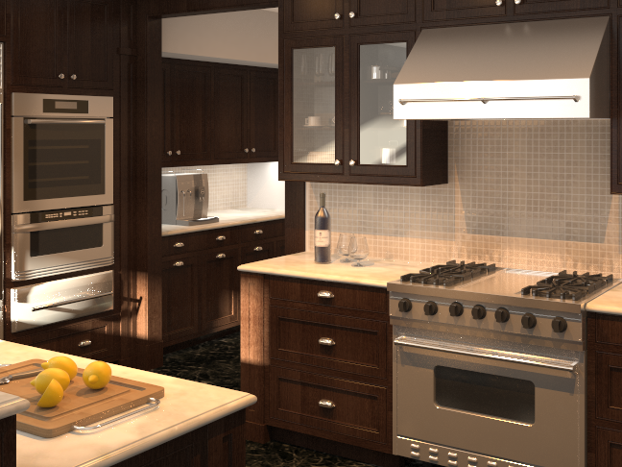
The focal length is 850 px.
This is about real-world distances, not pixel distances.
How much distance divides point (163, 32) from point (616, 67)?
331cm

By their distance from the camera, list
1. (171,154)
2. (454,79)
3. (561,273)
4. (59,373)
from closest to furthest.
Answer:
(59,373) → (454,79) → (561,273) → (171,154)

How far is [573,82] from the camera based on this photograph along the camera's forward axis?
3445 mm

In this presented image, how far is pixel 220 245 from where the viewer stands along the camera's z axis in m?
6.54

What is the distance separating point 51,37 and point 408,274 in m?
2.70

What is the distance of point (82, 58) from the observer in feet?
17.5

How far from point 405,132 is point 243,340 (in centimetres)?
140

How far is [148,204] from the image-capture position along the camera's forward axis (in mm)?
5777

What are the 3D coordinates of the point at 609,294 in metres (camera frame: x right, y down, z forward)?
(1.29, 0.26, 3.69)

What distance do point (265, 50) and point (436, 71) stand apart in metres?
3.14

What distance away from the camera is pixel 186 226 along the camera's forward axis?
635 centimetres

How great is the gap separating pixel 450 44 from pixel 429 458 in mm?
1918

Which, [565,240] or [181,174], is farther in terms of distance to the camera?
[181,174]

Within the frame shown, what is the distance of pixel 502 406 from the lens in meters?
3.79

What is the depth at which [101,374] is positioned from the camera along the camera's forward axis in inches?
91.7

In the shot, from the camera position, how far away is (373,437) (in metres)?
4.19

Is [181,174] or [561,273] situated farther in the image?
[181,174]

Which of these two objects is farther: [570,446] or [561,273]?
[561,273]

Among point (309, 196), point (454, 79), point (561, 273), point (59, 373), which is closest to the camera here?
point (59, 373)

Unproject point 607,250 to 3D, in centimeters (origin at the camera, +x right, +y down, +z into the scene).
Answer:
(142, 8, 404)

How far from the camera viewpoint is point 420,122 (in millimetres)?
4205

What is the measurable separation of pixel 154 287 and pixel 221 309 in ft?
2.80

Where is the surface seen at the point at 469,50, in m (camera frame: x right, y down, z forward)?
(0.74, -0.85, 3.86)
